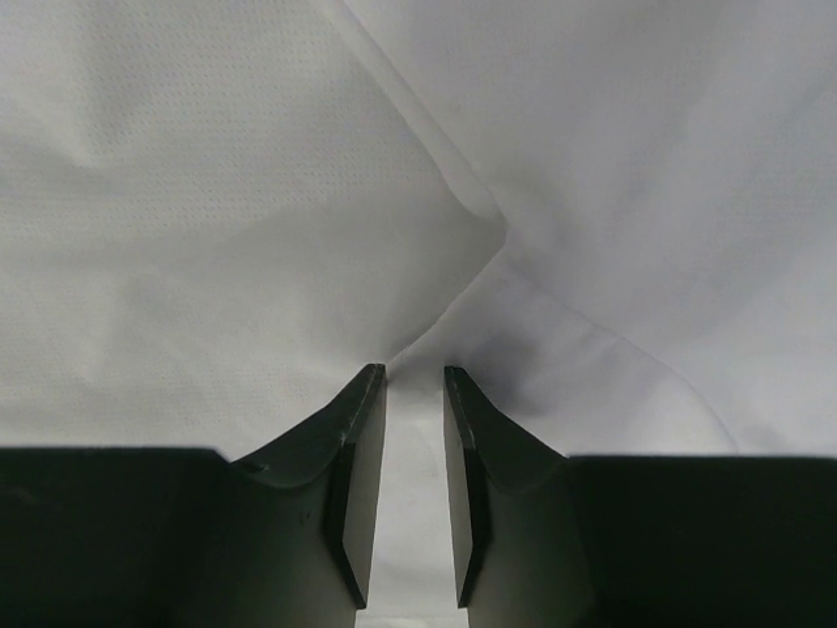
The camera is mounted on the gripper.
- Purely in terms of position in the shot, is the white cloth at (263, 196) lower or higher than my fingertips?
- Higher.
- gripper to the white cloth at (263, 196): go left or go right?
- Left.
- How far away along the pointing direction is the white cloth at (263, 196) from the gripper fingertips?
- Roughly 2.0 cm.
